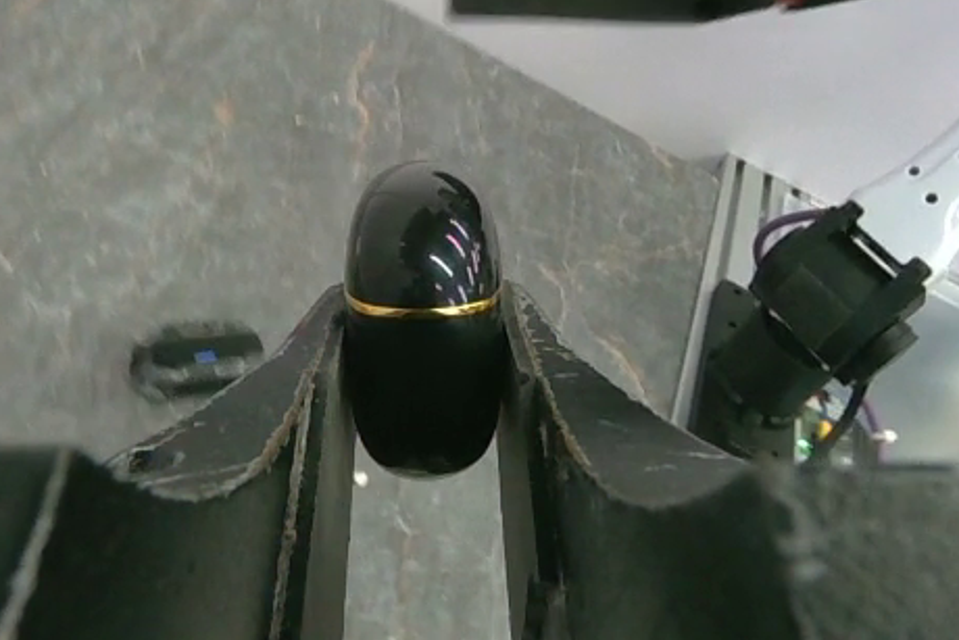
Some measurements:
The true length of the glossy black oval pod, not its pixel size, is 4.7 cm.
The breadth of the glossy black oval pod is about 2.3 cm.
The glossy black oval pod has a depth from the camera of 11.3 cm.
